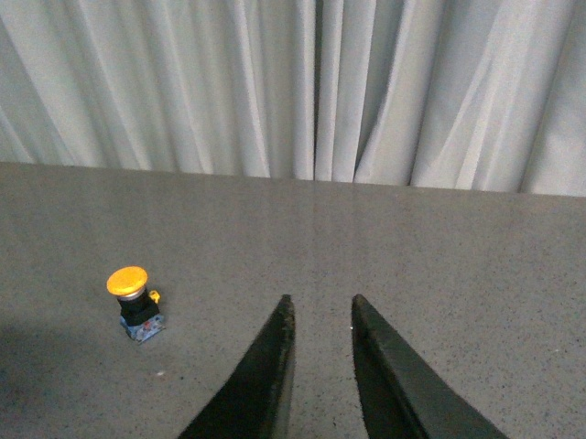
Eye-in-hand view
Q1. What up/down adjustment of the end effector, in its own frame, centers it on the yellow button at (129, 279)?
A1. down by 0.158m

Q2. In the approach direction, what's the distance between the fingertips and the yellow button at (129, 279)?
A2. ~0.208m

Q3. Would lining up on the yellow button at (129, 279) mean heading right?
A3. no

